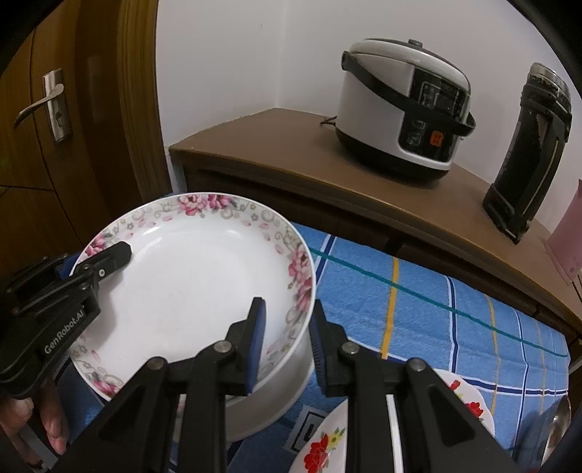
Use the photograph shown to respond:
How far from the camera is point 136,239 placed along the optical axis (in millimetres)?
158

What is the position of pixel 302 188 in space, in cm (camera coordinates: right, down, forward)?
(2.3, -7.3, 26.4)

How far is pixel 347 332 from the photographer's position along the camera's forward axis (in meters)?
0.170

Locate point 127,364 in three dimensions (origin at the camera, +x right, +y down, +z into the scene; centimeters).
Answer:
(-9.6, 7.0, 9.7)

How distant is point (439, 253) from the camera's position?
235mm

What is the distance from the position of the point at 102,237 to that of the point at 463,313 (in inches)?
14.16

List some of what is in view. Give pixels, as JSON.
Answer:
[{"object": "red-flowered plate", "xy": [324, 442]}]

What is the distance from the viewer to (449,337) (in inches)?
6.41

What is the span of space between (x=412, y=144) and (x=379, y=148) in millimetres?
47

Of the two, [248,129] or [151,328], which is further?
[248,129]

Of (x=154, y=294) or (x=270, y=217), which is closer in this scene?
(x=154, y=294)

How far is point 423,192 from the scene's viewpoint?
0.270m

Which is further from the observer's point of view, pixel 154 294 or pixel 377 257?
pixel 377 257

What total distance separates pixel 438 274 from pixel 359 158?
204 mm

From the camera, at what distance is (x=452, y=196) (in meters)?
0.282

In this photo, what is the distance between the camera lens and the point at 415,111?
0.197 meters

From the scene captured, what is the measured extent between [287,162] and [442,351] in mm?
282

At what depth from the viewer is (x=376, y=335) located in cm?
16.7
